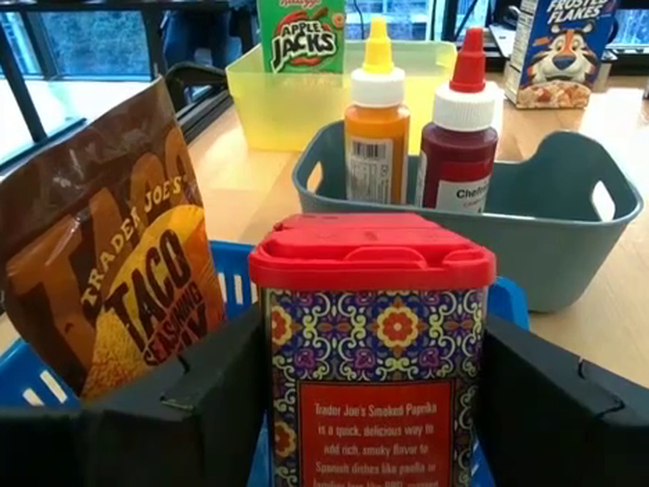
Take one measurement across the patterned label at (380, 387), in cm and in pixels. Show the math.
Physical span ≈ 3.8 cm
Opposite edges: (273, 389), (475, 387)
Apparent span = √((475 − 273)² + (389 − 387)²) = 202 px
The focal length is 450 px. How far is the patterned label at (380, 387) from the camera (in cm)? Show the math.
Distance = focal length × physical span / apparent span = 450 × 3.8 / 202 = 8.5 cm
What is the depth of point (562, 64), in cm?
42.8
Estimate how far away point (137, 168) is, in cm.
11.4
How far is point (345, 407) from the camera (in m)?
0.083
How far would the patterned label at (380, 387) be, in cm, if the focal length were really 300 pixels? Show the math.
Distance = focal length × physical span / apparent span = 300 × 3.8 / 202 = 5.6 cm
